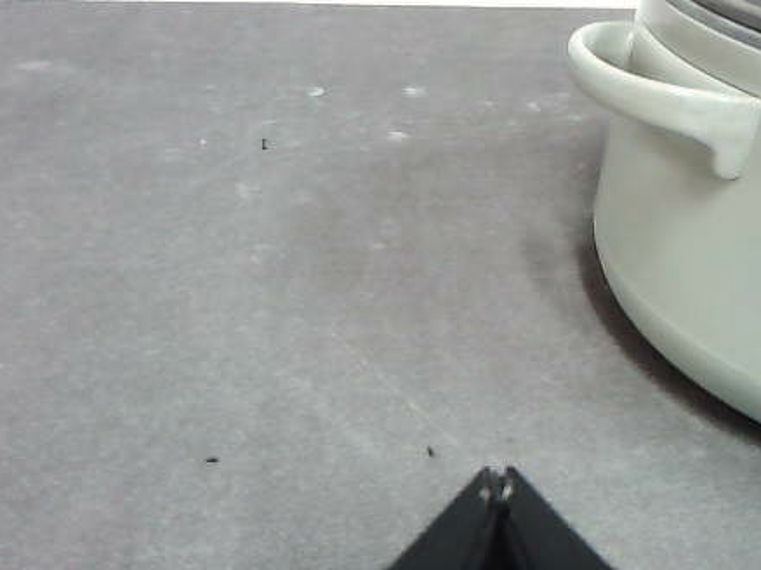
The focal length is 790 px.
Query: To fix the centring error on the pot handle, should the camera be rotated right or left?
Result: Right
Query: Which direction of camera yaw, right or left, would bring the pot handle closer to the middle of the image?
Result: Right
